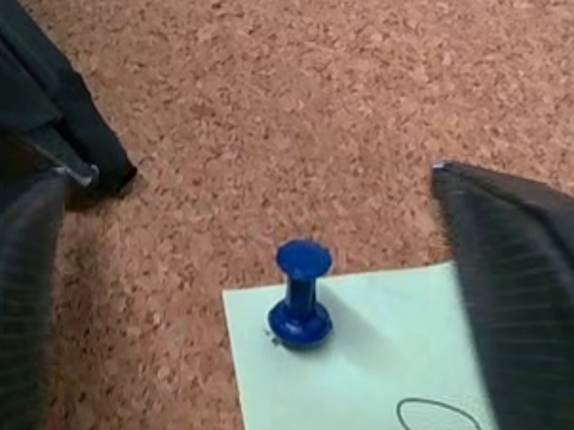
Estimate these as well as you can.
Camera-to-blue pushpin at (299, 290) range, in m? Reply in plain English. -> I'd estimate 0.095 meters.
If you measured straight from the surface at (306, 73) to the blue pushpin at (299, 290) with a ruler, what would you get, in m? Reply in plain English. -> It's about 0.053 meters.
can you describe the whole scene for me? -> a blue pushpin is stuck through the corner of a pale green piece of paper on a brown cork surface. the paper has a thin dark curved line drawn on it near the bottom of the view. dark gripper fingers show at the left and right edges, and there's a black object in the upper left.
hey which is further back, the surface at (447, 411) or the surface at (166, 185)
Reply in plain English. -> The surface at (166, 185), it's more distant.
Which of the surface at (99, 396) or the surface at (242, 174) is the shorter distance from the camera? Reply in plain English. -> The surface at (99, 396) is closer to the camera.
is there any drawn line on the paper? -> yes, there's a thin dark curved line on it.
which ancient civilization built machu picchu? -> the inca built machu picchu.
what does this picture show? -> it shows a close-up of a blue pushpin holding a pale sheet of paper to a cork board, with dark gripper fingers at the sides.
